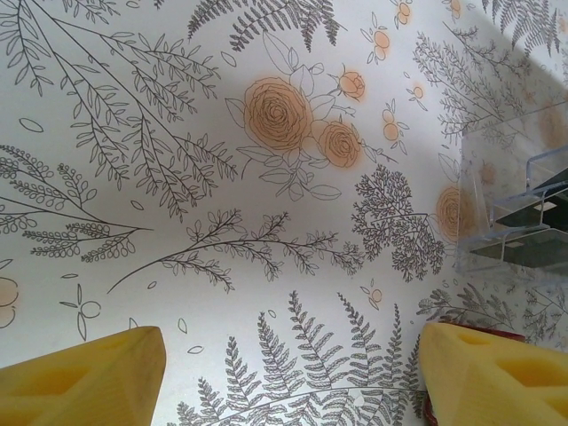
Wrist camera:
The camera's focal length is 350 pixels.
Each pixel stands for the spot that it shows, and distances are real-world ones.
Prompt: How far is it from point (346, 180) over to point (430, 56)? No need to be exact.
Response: around 13 cm

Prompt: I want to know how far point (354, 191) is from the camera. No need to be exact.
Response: around 20 cm

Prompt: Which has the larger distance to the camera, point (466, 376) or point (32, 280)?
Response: point (32, 280)

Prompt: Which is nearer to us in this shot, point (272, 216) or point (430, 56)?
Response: point (272, 216)

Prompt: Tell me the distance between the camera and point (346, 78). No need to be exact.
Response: around 21 cm

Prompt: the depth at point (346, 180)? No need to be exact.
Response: around 20 cm

